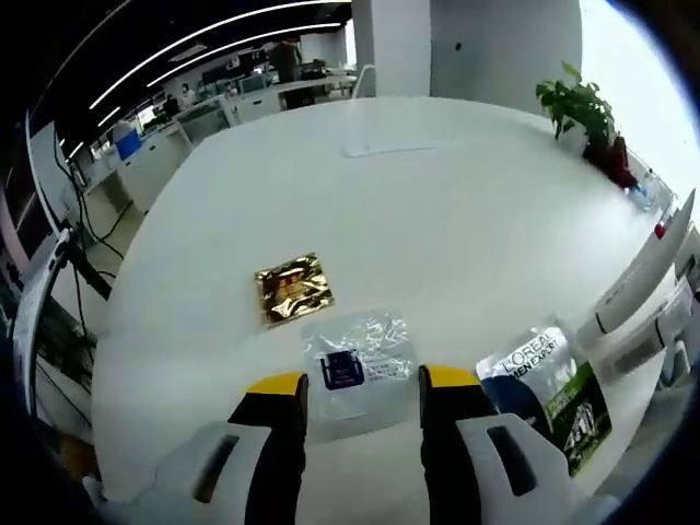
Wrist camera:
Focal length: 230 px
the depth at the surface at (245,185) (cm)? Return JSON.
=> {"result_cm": 34.0}
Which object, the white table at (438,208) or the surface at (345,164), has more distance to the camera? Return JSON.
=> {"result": "surface at (345,164)"}
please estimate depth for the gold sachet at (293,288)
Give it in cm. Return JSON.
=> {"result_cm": 20.0}
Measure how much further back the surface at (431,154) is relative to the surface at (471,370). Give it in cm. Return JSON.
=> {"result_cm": 22.3}
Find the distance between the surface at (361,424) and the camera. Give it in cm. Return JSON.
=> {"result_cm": 12.5}
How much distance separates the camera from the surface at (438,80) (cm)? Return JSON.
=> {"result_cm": 237.5}
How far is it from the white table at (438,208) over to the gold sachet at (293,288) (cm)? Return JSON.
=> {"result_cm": 18.8}
